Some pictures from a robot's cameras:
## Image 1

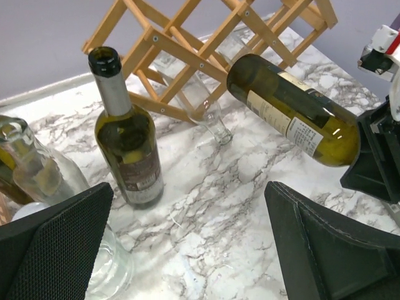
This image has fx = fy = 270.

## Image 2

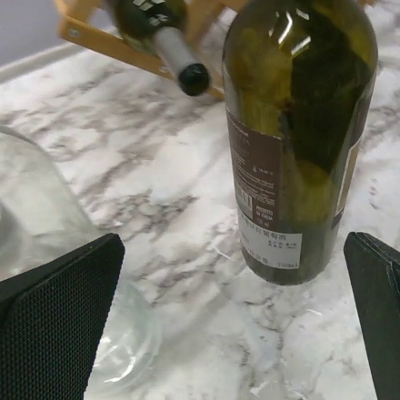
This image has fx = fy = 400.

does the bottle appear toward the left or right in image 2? right
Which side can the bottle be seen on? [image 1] right
